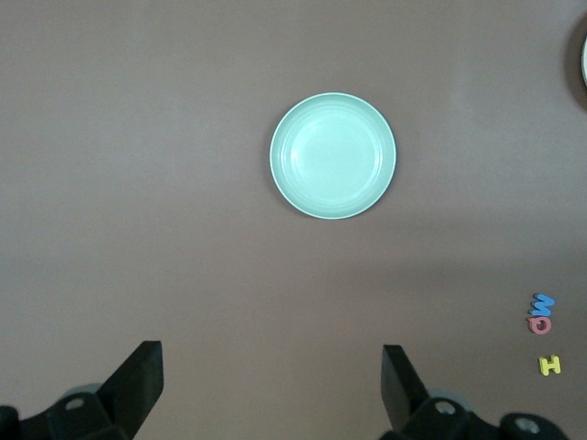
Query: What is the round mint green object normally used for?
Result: It is normally used for serving or eating food.
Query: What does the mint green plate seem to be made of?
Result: It looks like smooth, glossy ceramic or plastic.
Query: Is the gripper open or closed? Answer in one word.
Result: Open
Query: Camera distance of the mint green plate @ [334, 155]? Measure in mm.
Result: 612
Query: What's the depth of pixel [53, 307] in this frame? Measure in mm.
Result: 656
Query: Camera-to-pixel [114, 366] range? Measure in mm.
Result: 666
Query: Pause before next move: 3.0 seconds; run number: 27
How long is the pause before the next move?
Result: The pause before the next move is 3.0 seconds.
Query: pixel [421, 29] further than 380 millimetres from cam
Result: Yes.
